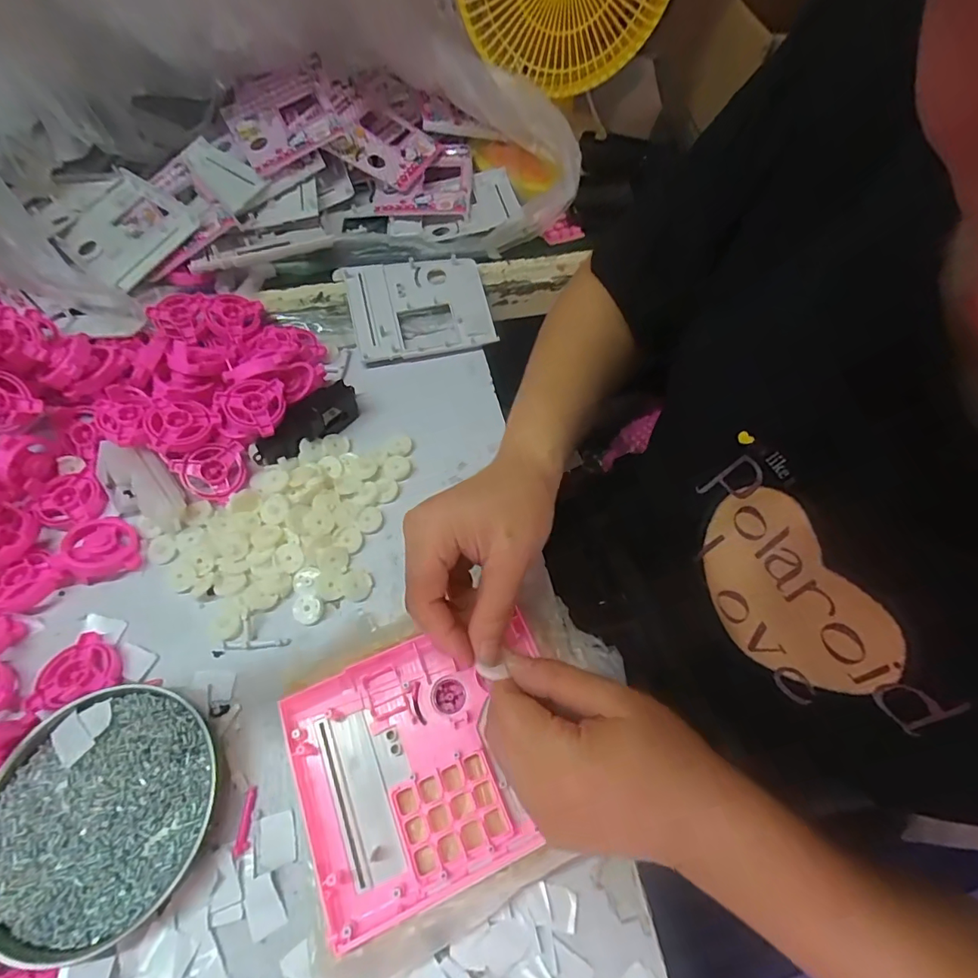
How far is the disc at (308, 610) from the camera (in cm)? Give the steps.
Opposite edges: (291, 610), (324, 610)
True size ≈ 2.5 cm
Size in the image = 324 - 291 = 33 px
Focal length ≈ 500 px
Depth = focal length · true size / size in the image = 500 · 2.5 / 33 = 37.9 cm
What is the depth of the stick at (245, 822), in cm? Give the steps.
Opposite edges: (253, 786), (238, 858)
True size ≈ 4.6 cm
Size in the image = √((253 - 238)² + (858 - 786)²) = 74 px
Depth = focal length · true size / size in the image = 500 · 4.6 / 74 = 31.1 cm
